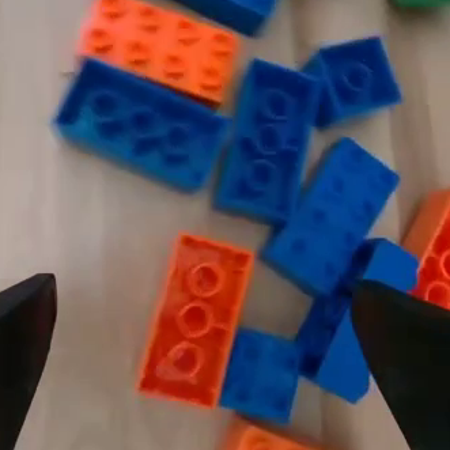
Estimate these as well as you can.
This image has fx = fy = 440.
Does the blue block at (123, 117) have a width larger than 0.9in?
Yep

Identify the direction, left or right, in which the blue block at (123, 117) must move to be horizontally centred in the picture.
Right

